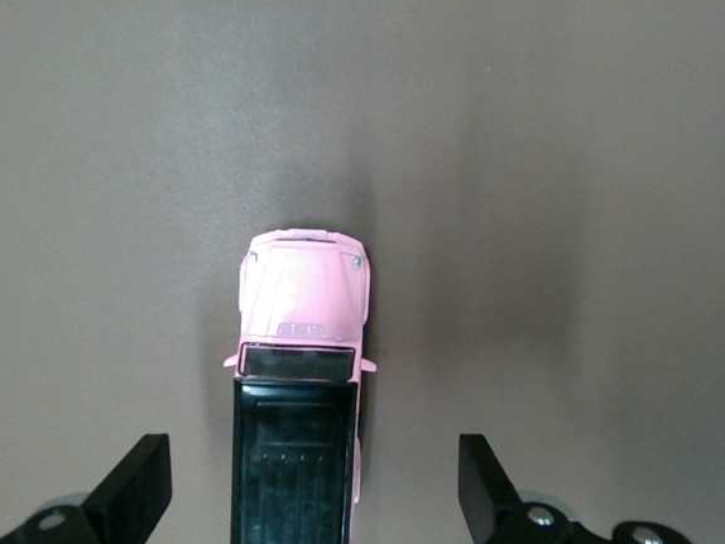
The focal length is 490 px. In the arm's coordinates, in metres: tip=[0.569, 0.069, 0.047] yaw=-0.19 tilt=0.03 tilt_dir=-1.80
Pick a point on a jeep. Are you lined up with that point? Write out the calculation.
Jeep: at (301, 386)
Going straight down, the gripper lands at: (315, 441)
Error right in the picture ≈ -0.005 m
Error up in the picture ≈ 0.018 m
Picture right, in the arm's axes = (cos(yaw), sin(yaw)) = (cos(-0.19), sin(-0.19)) = (0.982, -0.189)
Picture up, in the arm's axes = (-sin(yaw), cos(yaw)) = (0.189, 0.982)
Move = error right * picture right + error up * picture up = -0.005 * (0.982, -0.189) + 0.018 * (0.189, 0.982) = (-0.002, 0.019) m
New position = tip + move = (0.569, 0.069) + (-0.002, 0.019) = (0.567, 0.088) m
Length of the move = sqrt((-0.002)^2 + 0.019^2) = 0.019 m
Lined up (within 0.02 m)? 0.019 < 0.02, so yes
